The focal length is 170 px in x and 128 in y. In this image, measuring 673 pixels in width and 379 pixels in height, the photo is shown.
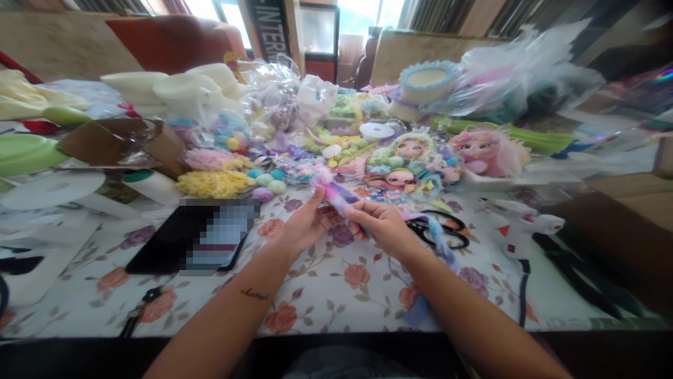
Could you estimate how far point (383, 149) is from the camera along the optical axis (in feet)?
1.261

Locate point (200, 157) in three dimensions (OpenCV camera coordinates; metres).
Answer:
(-0.254, -0.081, 0.300)

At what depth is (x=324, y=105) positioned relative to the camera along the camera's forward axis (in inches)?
17.82

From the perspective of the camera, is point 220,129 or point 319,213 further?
point 220,129

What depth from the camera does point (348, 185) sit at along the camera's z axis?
0.390m

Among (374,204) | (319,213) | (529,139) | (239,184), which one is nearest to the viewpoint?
(374,204)

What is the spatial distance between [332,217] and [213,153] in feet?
0.922

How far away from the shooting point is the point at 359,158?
0.387 meters

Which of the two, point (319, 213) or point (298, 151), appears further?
point (298, 151)

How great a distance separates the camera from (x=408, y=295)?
237 mm

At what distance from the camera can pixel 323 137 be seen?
425 mm

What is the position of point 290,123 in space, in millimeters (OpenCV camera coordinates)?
(-146, -266, 489)

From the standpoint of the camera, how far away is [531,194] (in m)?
0.366

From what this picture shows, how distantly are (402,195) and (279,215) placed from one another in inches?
10.40

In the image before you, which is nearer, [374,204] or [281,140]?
[374,204]

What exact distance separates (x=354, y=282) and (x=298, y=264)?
0.304 ft

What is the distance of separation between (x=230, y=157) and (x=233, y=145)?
38mm

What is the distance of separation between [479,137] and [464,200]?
0.605 feet

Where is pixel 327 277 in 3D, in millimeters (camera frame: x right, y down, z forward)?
(-19, 173, 248)

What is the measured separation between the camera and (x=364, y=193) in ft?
1.241

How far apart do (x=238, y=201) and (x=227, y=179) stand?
0.372 feet

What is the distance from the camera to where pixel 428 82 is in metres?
0.410

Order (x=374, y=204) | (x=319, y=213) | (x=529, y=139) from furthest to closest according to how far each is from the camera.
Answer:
(x=529, y=139) → (x=319, y=213) → (x=374, y=204)
